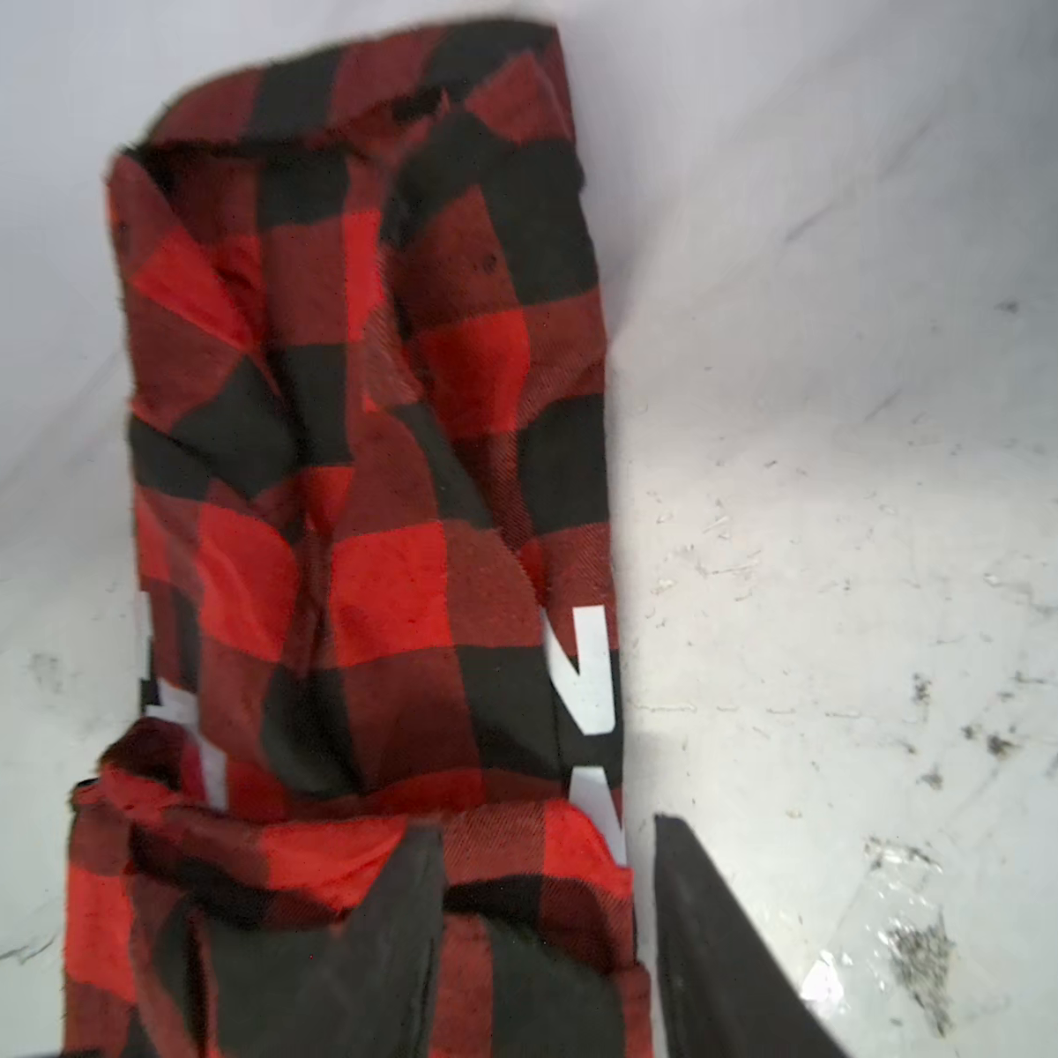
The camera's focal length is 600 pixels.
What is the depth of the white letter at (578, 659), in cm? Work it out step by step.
Physical size ≈ 3.5 cm
Opposite edges: (573, 612), (586, 735)
Apparent size = √((586 - 573)² + (735 - 612)²) = 124 px
Distance from the camera = focal length · physical size / apparent size = 600 · 3.5 / 124 = 16.9 cm
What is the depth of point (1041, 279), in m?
0.154
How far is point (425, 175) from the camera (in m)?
0.175
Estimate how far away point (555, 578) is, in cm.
18.1
